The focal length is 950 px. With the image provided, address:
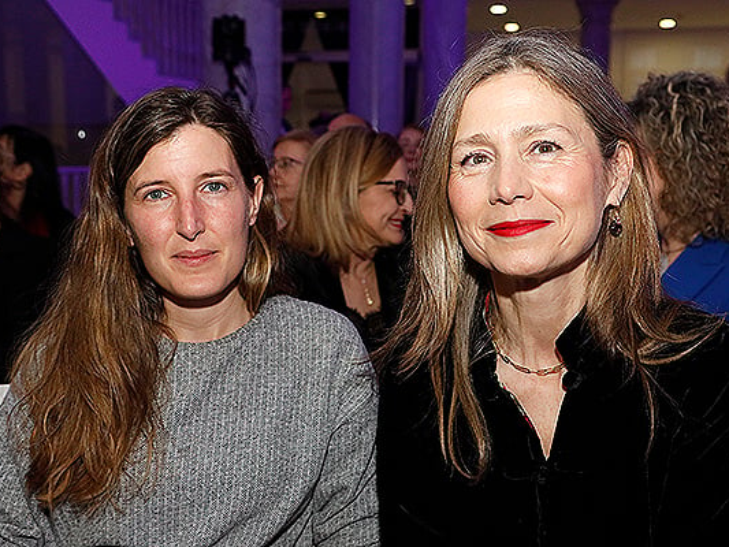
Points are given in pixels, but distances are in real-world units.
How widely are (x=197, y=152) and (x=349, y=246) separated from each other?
1.62 m

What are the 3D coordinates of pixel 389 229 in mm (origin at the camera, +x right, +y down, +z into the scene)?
(88, -158, 3363)

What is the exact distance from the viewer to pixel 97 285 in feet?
6.03

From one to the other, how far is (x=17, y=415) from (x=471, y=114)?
978 millimetres

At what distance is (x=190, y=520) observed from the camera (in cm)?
170

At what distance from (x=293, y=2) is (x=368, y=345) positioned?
11229mm

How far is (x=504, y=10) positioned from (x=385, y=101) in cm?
422

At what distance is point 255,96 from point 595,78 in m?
5.50

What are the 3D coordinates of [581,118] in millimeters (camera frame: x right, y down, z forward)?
(347, -248, 1506)

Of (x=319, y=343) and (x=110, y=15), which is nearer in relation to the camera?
(x=319, y=343)

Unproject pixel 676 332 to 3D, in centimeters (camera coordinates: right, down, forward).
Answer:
(52, 10, 158)

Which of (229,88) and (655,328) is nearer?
(655,328)

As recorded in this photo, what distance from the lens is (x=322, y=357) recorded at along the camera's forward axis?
1854mm

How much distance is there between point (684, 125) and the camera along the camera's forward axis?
2.39m

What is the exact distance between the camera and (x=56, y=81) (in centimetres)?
939

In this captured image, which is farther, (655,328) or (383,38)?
(383,38)

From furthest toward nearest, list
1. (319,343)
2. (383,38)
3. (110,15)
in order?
(383,38)
(110,15)
(319,343)

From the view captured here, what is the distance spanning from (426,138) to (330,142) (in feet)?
5.78

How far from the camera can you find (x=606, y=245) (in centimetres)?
163

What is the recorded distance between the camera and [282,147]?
4443 millimetres

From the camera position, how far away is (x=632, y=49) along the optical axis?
46.5ft

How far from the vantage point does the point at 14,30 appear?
28.6 ft

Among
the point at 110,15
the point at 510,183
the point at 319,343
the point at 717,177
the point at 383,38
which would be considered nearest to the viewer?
the point at 510,183
